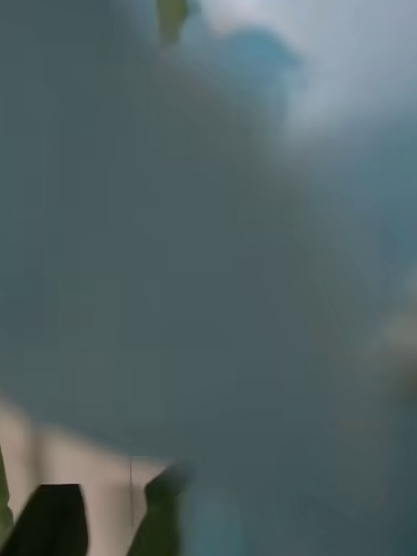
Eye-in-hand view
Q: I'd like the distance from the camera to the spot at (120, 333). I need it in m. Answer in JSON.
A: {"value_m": 0.120}
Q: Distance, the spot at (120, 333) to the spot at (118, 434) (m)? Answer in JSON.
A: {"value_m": 0.029}
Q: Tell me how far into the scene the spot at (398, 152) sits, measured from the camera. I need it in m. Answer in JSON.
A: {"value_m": 0.103}
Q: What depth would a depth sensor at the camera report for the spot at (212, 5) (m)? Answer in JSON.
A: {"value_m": 0.101}
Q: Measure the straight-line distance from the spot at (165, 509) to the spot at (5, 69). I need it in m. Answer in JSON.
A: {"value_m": 0.127}
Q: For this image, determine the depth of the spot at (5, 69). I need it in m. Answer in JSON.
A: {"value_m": 0.113}
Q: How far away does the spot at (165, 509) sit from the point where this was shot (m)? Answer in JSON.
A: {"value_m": 0.123}
